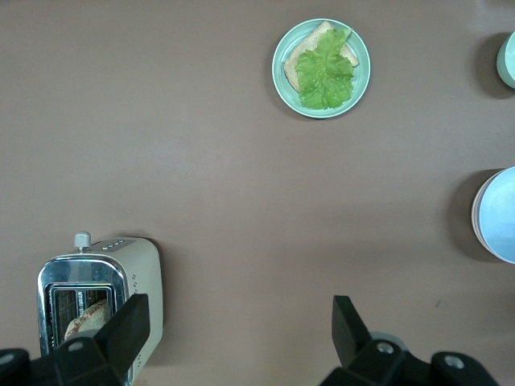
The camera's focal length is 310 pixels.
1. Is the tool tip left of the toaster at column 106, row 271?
No.
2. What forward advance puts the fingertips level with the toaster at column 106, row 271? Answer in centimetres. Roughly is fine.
33 centimetres.
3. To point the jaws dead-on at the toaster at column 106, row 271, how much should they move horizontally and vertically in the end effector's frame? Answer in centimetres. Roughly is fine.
Left 24 centimetres, then down 9 centimetres.
